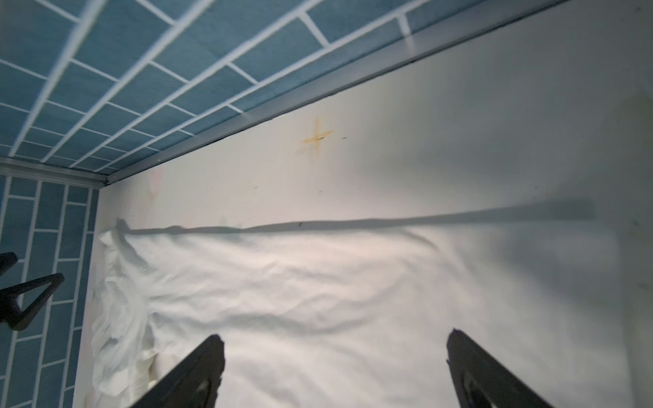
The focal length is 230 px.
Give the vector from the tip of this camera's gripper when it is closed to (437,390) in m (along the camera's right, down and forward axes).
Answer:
(0.065, 0.051, 0.045)

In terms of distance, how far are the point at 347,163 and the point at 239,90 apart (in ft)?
0.554

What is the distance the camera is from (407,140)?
16.6 cm

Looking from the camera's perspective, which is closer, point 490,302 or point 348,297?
point 490,302

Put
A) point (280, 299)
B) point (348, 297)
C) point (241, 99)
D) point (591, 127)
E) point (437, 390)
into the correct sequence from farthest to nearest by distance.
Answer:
1. point (241, 99)
2. point (280, 299)
3. point (348, 297)
4. point (437, 390)
5. point (591, 127)

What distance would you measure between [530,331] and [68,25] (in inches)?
15.11

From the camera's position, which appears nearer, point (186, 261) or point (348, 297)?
point (348, 297)

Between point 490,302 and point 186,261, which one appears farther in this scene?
point 186,261

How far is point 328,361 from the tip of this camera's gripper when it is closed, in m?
0.102

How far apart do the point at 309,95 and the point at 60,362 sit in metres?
0.799

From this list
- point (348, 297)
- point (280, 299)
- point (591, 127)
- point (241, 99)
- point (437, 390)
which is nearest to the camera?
point (591, 127)

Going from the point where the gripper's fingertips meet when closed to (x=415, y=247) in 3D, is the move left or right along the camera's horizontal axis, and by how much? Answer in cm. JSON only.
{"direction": "right", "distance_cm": 5.7}

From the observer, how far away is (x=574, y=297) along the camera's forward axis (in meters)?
0.113

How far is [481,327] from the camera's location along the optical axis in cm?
13.1

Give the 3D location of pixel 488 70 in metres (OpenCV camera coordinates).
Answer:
(0.098, -0.084, 0.144)

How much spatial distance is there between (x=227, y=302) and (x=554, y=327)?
10.54 inches

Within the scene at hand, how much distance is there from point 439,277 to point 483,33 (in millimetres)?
154

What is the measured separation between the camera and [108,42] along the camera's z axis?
20.4 cm

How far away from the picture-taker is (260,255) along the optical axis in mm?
232

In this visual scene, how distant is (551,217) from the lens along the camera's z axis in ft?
0.396

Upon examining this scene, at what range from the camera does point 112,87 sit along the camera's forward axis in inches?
10.34

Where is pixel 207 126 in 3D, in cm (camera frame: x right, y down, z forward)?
(-18.6, -12.1, 34.4)

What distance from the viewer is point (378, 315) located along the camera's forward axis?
16.3cm

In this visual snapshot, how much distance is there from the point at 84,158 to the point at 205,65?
0.470 meters

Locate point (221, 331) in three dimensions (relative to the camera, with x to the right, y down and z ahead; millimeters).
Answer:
(-121, 122, 251)

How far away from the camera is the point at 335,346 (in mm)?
177

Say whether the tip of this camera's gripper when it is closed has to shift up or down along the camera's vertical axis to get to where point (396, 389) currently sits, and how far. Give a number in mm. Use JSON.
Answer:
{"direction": "down", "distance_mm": 58}
